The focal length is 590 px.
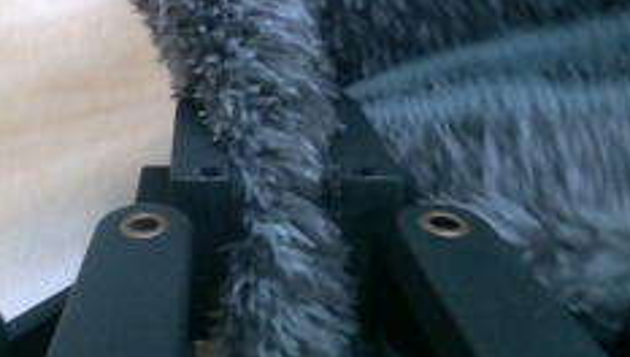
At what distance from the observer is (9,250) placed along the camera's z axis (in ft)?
0.577

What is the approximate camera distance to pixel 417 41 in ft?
0.513

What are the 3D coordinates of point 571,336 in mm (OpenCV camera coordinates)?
(24, 15, 61)

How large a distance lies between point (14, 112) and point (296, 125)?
150 millimetres

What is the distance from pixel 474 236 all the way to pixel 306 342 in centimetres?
2.5

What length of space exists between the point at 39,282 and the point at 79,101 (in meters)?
0.069

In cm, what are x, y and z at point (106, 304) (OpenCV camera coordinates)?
(-2.2, 1.3, 6.1)

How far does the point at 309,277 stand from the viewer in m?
0.080

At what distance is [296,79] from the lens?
9.4cm

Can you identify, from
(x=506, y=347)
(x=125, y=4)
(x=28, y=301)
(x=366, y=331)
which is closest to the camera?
(x=506, y=347)

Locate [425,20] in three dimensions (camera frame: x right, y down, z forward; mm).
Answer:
(28, -40, 154)

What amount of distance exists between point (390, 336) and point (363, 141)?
3.1 centimetres

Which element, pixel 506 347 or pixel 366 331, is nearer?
pixel 506 347

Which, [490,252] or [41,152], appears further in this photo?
[41,152]

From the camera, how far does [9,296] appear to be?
0.170 m

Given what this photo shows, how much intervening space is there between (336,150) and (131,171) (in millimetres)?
124

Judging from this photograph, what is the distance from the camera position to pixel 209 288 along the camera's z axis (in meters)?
0.087

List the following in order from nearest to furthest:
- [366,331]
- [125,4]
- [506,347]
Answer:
[506,347] < [366,331] < [125,4]

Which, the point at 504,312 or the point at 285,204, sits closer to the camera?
the point at 504,312

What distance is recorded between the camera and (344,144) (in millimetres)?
95

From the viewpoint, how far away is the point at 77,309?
0.059 metres

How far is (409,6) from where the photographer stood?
5.99 inches
